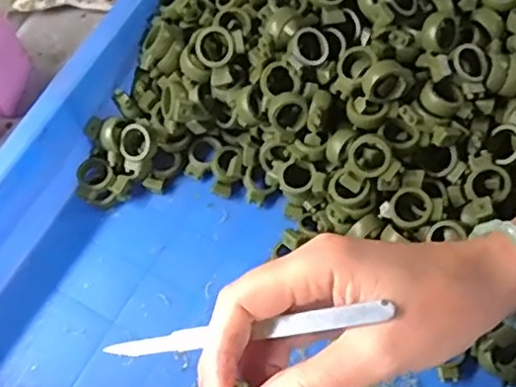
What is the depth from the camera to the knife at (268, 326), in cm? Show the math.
Opposite edges: (105, 352), (396, 311)
Physical size parallel to the image plane: about 13.2 cm
Size in the image = sqrt((396 - 105)^2 + (352 - 311)^2) = 294 px
Focal length: about 620 px
Depth = focal length * physical size / size in the image = 620 * 13.2 / 294 = 27.8 cm
